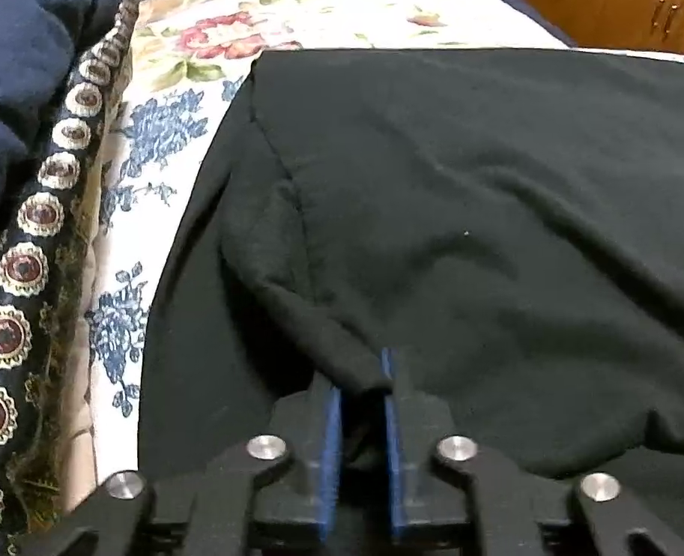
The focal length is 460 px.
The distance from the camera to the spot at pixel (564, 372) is 128mm.
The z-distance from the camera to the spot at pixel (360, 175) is 172mm.
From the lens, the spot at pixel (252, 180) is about 173mm away.
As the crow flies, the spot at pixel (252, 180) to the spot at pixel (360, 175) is 42mm.
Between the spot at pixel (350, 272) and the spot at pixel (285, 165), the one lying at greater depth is the spot at pixel (285, 165).
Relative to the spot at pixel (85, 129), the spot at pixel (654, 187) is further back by 43mm.
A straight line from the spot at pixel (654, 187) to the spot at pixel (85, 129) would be 234mm long.
